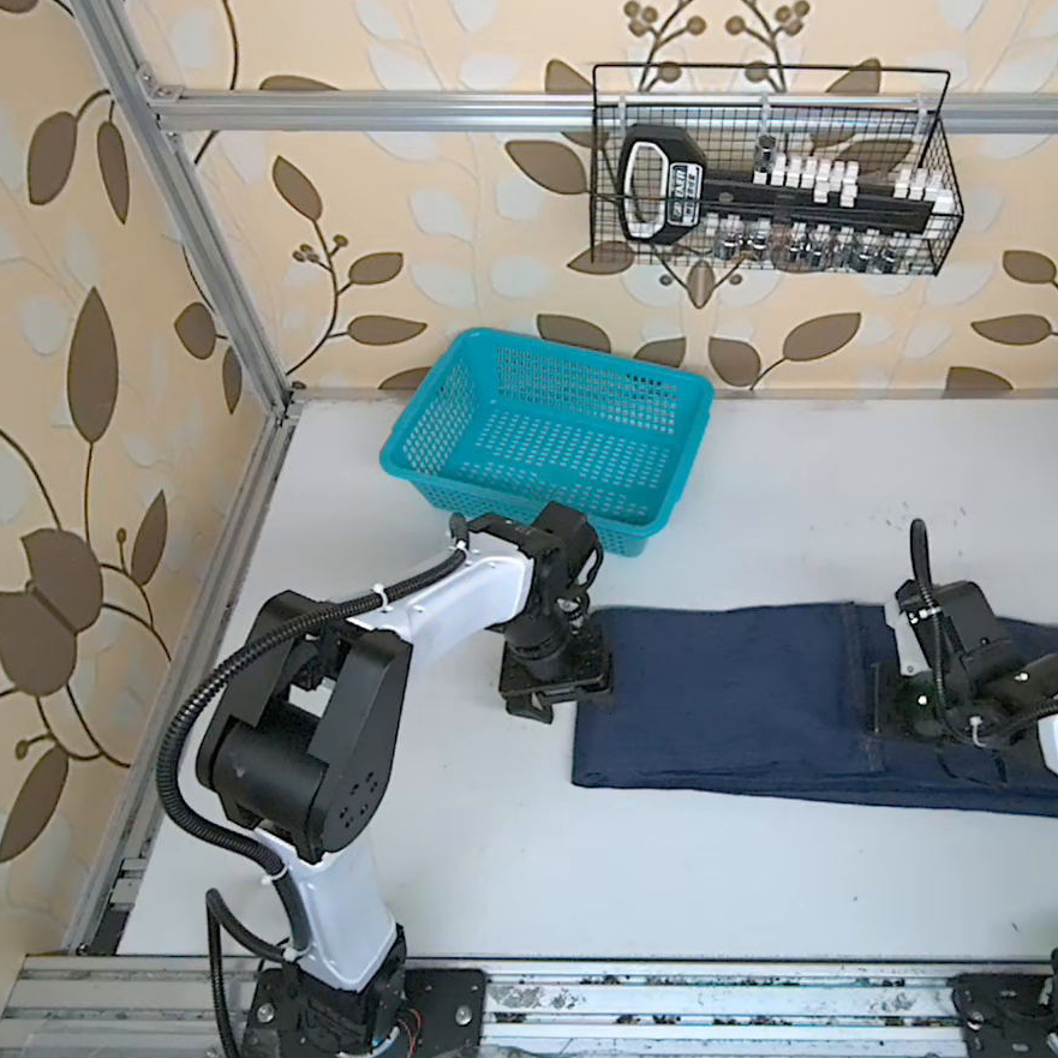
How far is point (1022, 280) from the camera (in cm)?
112.6
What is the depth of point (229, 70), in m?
0.916
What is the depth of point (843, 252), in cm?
90.4
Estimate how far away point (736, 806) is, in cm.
87.4
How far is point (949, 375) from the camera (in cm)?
124.8
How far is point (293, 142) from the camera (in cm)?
97.8
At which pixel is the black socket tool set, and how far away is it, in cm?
(773, 208), 86.0 cm
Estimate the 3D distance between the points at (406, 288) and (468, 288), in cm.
8.0
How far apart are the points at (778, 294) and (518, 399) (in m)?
0.371
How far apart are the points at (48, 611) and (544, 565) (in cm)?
48.4
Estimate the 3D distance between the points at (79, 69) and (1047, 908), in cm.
124.2
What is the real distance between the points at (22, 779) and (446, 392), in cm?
59.8
